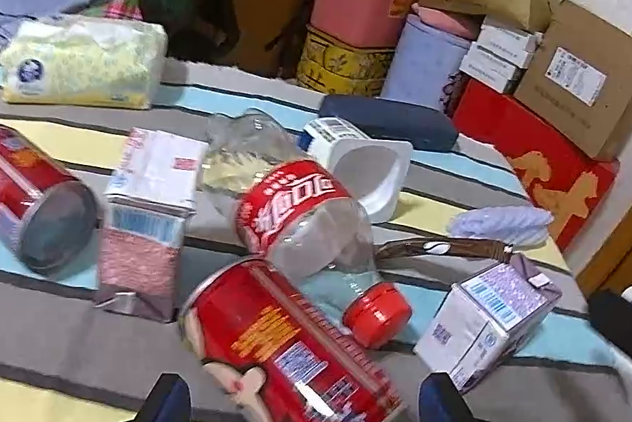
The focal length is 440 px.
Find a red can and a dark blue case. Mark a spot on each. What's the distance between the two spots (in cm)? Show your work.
Red can: pixel (291, 372), depth ≈ 14.2 cm
Dark blue case: pixel (392, 121), depth ≈ 37.1 cm
Offset across the image ≈ 18.2 cm
Depth offset = 37.1 − 14.2 = 22.9 cm
Total distance = √(offset across the image² + depth offset²) = √(18.2² + 22.9²) = 29.3 cm
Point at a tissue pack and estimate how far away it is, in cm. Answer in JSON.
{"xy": [85, 62], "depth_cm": 27.4}
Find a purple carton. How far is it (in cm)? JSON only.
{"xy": [487, 326], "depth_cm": 18.0}
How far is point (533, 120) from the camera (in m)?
0.798
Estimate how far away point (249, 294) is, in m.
0.156
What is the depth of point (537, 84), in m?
0.770
